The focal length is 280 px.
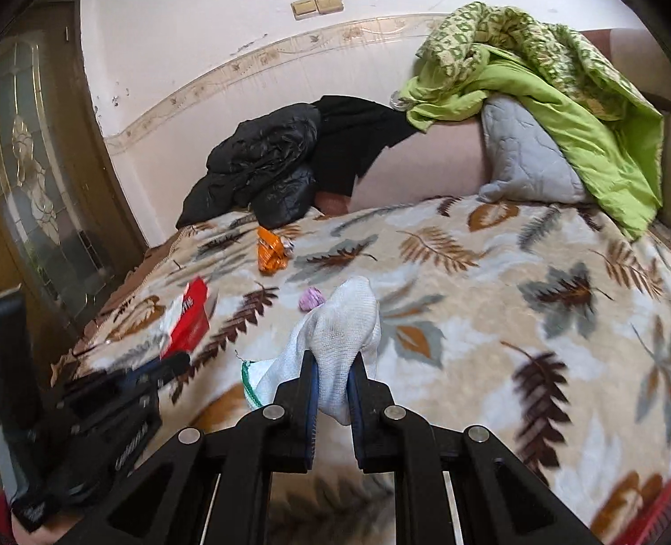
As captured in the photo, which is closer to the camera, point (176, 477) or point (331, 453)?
point (176, 477)

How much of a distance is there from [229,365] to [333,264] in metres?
0.232

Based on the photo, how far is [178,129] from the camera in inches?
34.18

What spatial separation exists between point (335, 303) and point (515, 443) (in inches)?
7.11

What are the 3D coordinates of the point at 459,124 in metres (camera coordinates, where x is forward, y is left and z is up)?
(0.597, -0.330, 0.398)

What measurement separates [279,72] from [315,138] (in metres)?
0.397

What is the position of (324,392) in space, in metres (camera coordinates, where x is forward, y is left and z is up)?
(0.105, 0.004, -0.049)

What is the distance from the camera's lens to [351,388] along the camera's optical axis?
3.66 inches

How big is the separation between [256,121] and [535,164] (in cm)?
77.2

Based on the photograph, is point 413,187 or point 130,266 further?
point 130,266

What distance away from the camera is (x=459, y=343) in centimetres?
25.2

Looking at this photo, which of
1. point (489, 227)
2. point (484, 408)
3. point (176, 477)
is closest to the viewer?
point (176, 477)

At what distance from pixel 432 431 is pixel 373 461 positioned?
1.9 cm

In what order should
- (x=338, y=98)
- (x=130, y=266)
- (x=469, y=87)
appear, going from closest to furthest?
(x=469, y=87) < (x=338, y=98) < (x=130, y=266)

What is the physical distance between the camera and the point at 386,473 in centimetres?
15.9

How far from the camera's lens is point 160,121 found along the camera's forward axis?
84.3 cm

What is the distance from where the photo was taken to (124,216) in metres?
0.941

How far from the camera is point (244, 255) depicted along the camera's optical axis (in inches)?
22.00

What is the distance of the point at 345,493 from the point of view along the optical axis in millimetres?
151

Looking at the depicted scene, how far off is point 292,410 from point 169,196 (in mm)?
1260

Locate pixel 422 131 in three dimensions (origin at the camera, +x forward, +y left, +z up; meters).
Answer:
(0.619, -0.227, 0.367)

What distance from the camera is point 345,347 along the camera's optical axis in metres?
0.111
